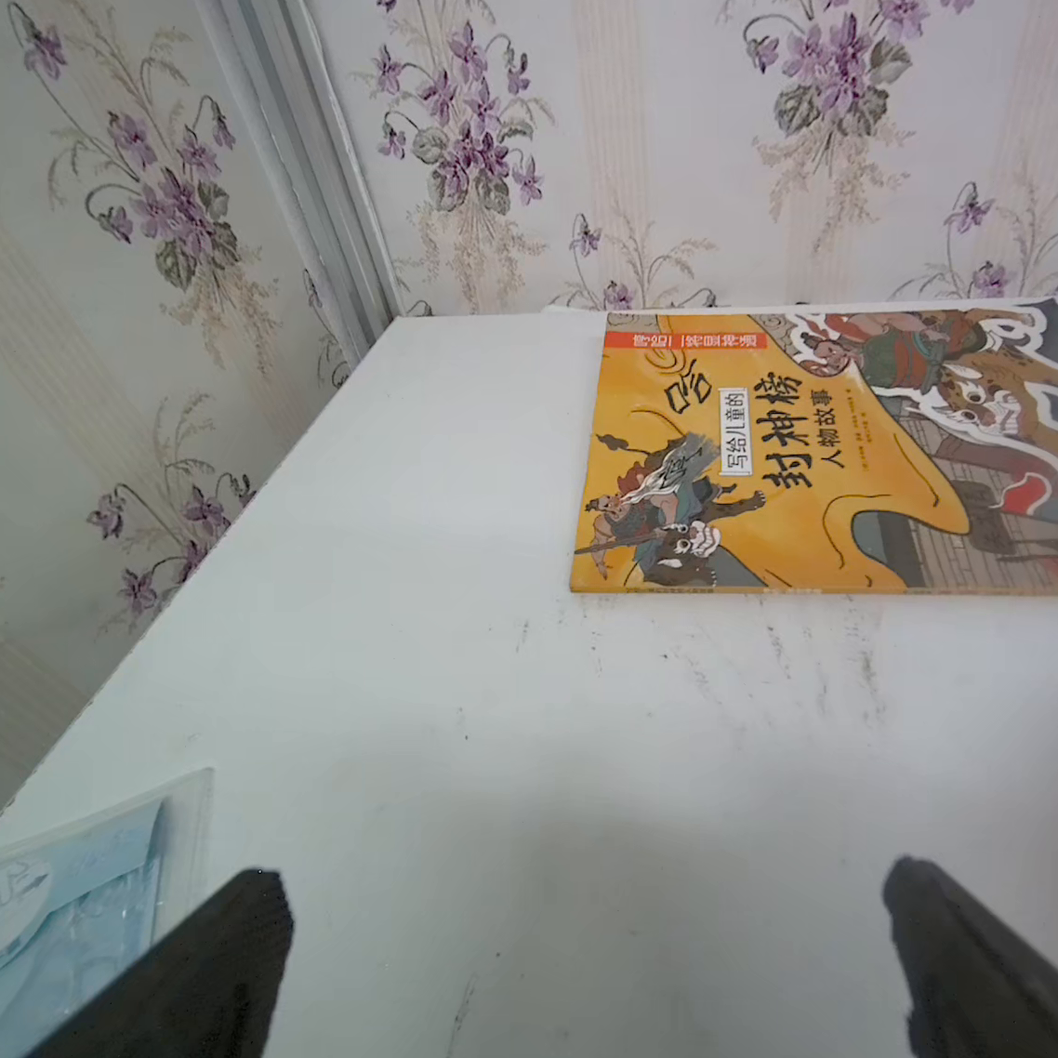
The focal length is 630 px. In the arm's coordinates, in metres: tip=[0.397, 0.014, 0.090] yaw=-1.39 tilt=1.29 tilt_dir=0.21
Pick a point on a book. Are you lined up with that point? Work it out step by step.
Book: at (826, 451)
Spot straight below the gripper: (630, 1030)
Gap right in the image ≈ 0.097 m
Gap up in the image ≈ 0.192 m
Image right, in the arm's axes = (cos(yaw), sin(yaw)) = (cos(-1.39), sin(-1.39)) = (0.180, -0.984)
Image up, in the arm's axes = (-sin(yaw), cos(yaw)) = (0.984, 0.180)
Move = gap right · image right + gap up · image up = 0.097 · (0.180, -0.984) + 0.192 · (0.984, 0.180) = (0.206, -0.061) m
New position = tip + move = (0.397, 0.014) + (0.206, -0.061) = (0.603, -0.047) m
Length of the move = √(0.206² + (-0.061)²) = 0.215 m
Lined up (within 0.02 m)? 0.215 ≥ 0.02, so no
